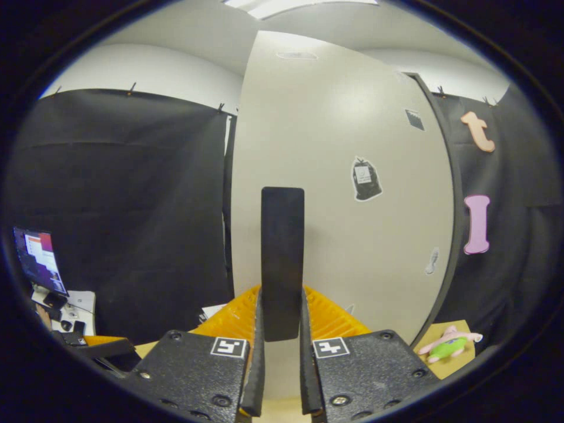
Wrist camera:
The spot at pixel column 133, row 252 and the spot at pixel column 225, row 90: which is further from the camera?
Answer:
The spot at pixel column 225, row 90
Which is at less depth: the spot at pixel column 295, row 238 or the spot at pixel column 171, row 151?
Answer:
The spot at pixel column 295, row 238
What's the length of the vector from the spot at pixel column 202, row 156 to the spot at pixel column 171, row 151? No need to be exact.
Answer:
244 mm
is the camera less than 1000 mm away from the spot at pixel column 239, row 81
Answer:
No
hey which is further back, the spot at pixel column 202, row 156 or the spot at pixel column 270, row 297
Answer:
The spot at pixel column 202, row 156
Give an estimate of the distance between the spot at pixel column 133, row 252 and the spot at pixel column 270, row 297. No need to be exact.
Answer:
1166 mm
